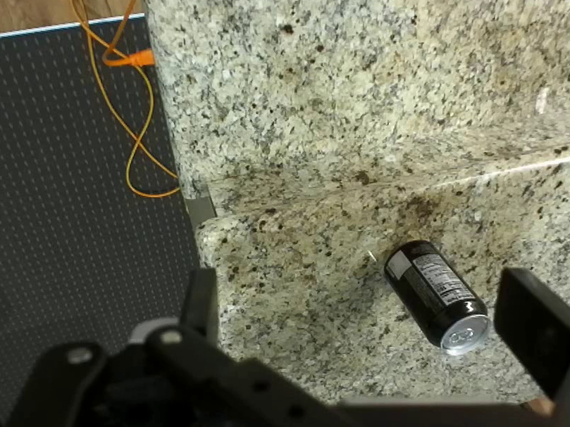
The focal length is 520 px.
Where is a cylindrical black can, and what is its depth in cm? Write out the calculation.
Pixel: (447, 308)
Edges: (395, 251), (477, 345)
Apparent size = √((477 − 395)² + (345 − 251)²) = 125 px
True size ≈ 12.6 cm
Depth = focal length × true size / apparent size = 520 × 12.6 / 125 = 52.4 cm
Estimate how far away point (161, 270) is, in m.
1.68
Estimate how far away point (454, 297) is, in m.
0.50
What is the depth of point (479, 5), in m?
0.56
